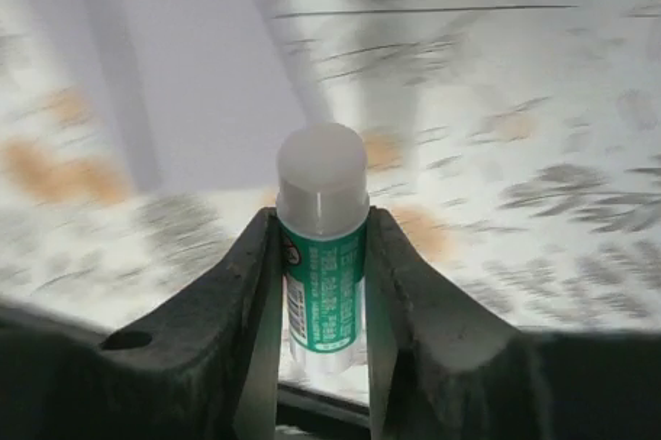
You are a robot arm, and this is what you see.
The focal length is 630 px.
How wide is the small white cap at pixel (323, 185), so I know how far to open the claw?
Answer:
Approximately 0.6 in.
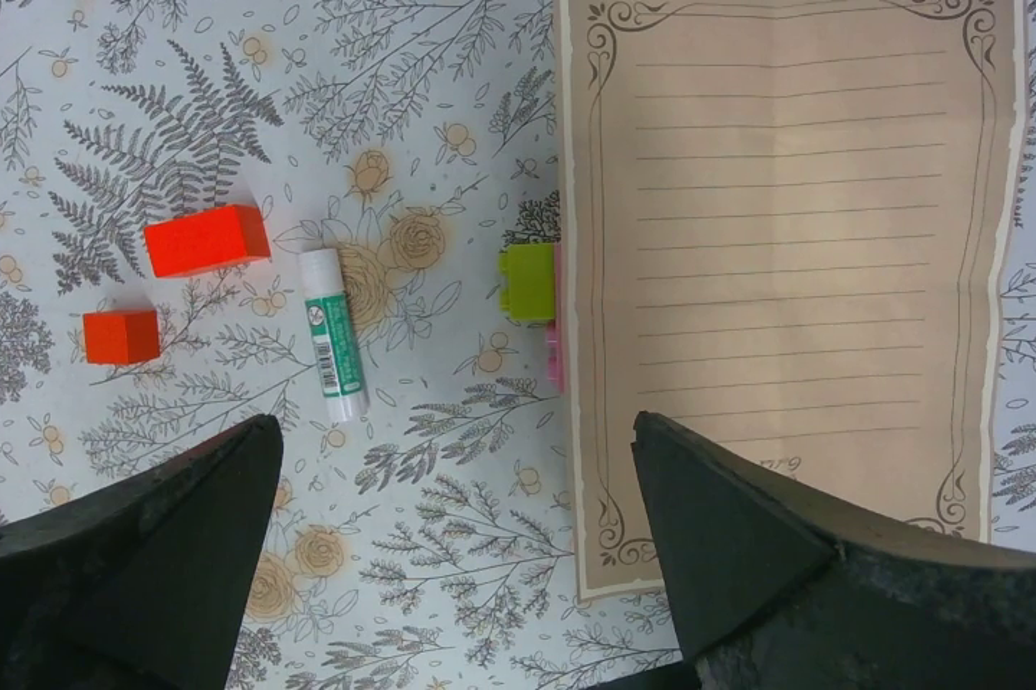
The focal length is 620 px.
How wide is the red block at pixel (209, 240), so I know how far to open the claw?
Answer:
Approximately 1.0 in.
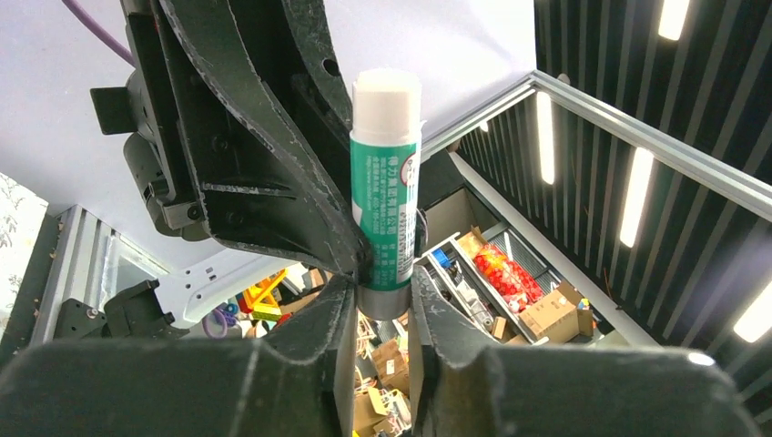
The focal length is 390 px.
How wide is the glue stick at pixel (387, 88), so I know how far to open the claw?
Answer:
Approximately 0.7 in.
